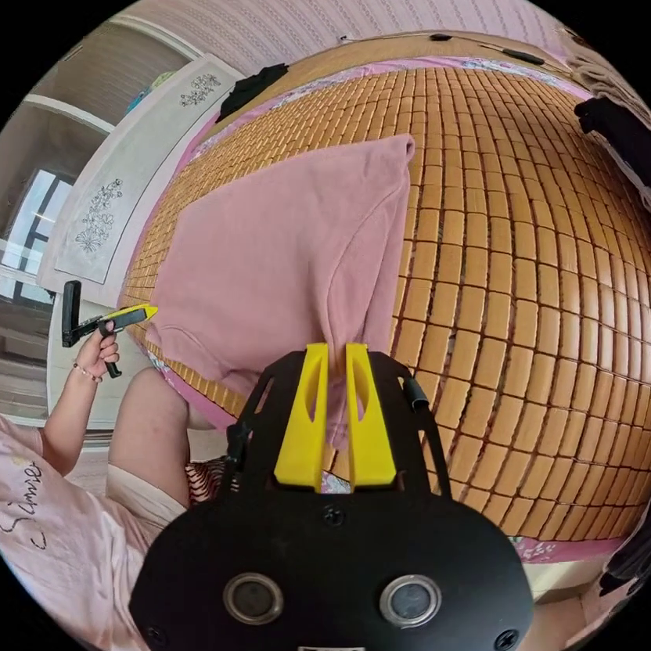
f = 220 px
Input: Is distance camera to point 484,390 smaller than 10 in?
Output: yes
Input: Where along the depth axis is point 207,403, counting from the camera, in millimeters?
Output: approximately 272 mm
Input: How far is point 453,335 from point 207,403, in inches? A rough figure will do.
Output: approximately 12 in
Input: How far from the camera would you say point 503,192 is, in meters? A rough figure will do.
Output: approximately 0.15 m
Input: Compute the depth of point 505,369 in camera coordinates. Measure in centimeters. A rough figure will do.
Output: approximately 13 cm
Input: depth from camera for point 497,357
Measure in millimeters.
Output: approximately 132 mm
